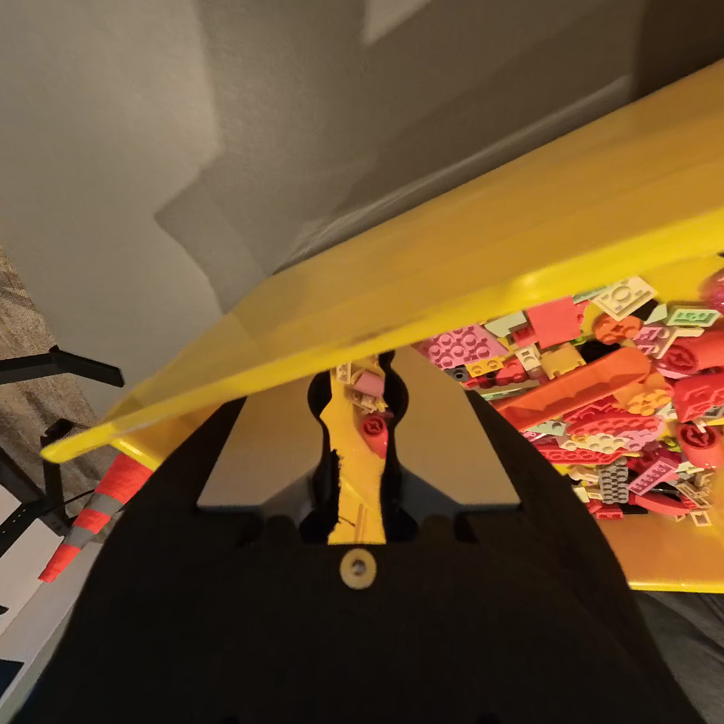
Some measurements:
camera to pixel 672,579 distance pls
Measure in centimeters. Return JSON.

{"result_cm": 19.7}

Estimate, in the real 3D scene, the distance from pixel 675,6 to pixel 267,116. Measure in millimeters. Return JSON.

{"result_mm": 121}

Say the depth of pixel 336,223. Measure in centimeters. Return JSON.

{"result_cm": 13.1}

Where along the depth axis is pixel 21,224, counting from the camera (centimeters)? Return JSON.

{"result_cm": 15.2}

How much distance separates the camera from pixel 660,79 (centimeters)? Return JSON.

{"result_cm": 9.1}

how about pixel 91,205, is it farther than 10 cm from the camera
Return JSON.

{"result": true}

